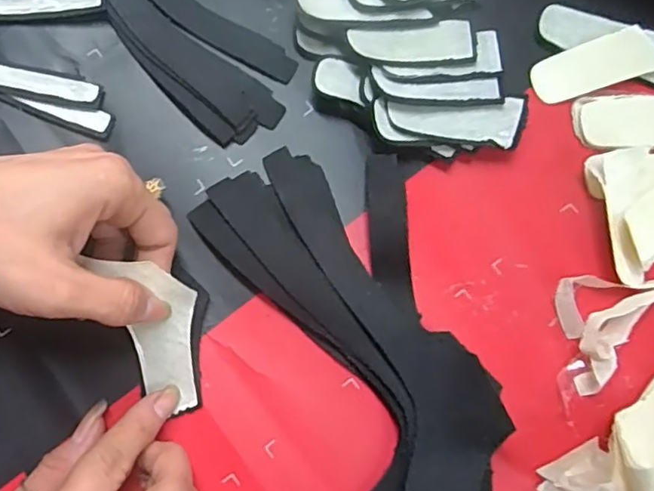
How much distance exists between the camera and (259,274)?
273 millimetres

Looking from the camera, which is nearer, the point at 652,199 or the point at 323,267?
the point at 323,267

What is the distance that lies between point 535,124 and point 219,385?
0.691 feet

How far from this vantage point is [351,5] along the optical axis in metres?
0.306

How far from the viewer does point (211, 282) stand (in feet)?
0.927

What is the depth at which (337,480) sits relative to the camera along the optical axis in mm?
271

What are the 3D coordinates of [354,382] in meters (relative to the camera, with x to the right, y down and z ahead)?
(0.013, 0.066, 0.282)

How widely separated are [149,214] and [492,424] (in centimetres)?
17.4

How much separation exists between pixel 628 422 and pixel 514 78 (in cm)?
17.5

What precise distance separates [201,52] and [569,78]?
0.636ft

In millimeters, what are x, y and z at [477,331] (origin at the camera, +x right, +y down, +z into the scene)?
(72, 41, 291)

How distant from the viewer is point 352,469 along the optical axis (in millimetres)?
272

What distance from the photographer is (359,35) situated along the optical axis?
30.0 cm

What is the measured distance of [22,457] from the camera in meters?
0.252

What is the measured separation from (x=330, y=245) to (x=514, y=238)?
97 millimetres

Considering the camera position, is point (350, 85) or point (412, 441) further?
point (350, 85)

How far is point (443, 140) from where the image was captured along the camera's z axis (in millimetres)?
297

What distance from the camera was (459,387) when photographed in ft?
0.872

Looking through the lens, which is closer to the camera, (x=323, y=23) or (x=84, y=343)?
(x=84, y=343)

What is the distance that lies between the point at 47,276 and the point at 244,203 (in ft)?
0.344

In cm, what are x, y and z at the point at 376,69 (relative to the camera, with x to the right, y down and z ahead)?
(2.4, -8.8, 29.3)
